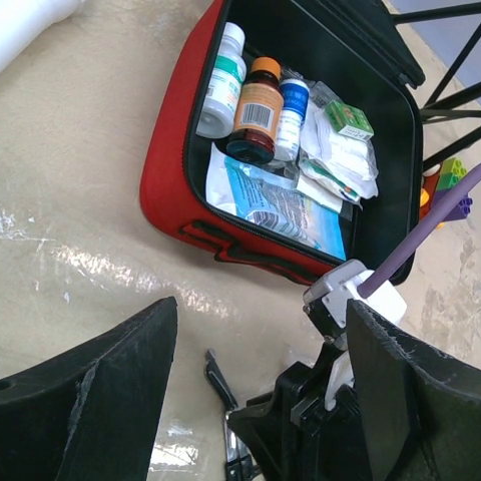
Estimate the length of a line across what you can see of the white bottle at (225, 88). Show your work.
Real size ~ 10.3 cm
Edge pixels: (212, 138), (242, 30)
Apparent size = sqrt((242 - 212)**2 + (138 - 30)**2) = 112 px
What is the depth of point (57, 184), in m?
0.280
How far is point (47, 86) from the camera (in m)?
0.285
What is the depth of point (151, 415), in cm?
11.8
